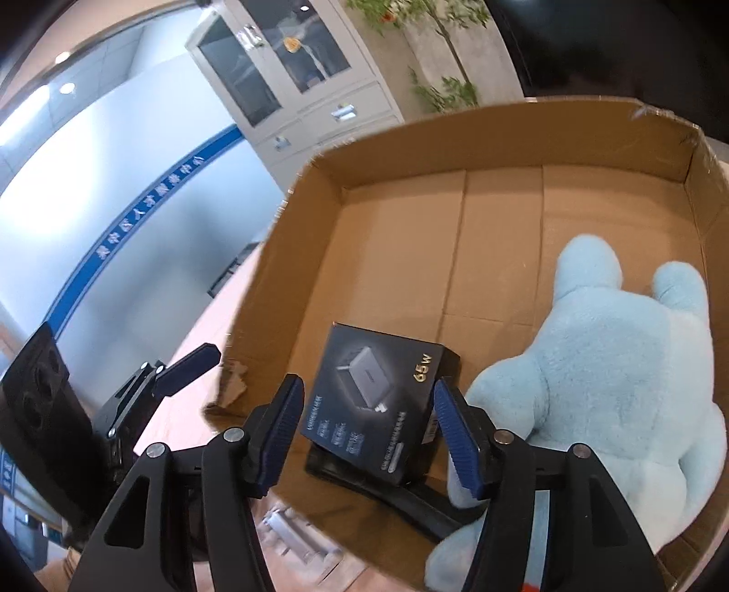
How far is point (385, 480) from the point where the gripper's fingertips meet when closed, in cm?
9.5

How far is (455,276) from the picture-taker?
0.833 feet

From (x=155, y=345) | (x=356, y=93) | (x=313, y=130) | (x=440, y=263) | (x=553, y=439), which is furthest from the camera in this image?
(x=155, y=345)

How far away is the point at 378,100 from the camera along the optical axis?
2.657ft

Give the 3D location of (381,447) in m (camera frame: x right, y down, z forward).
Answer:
(0.012, 0.098, 0.183)

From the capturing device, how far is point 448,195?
0.940ft

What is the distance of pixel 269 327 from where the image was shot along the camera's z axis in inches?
12.67

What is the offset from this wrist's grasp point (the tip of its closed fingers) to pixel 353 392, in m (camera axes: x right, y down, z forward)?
(-0.009, 0.028, 0.082)

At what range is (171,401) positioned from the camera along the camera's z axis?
0.50m

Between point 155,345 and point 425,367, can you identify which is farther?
point 155,345

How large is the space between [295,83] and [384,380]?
1.22 meters

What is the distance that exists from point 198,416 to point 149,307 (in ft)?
4.14

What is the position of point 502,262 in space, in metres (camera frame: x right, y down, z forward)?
(0.123, -0.043, 0.229)

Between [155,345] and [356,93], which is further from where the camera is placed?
[155,345]

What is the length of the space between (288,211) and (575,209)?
322mm

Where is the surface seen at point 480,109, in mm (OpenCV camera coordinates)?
(108, -186, 197)

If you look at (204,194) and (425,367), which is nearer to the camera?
(425,367)

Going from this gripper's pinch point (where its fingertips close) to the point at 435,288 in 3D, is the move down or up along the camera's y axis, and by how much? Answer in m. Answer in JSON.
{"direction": "up", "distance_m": 0.057}

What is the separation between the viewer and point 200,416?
0.42 m

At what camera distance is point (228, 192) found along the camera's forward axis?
4.744 ft

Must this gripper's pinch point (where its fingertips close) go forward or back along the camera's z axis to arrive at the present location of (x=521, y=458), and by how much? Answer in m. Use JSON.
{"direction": "back", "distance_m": 0.067}

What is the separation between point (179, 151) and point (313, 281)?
4.527 feet

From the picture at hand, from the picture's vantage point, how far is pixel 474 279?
0.24 meters

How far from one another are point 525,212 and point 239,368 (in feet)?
1.12

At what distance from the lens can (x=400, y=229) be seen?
0.31m

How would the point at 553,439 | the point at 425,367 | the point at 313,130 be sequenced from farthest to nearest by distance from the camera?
the point at 313,130
the point at 425,367
the point at 553,439

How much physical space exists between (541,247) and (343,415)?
0.725 feet
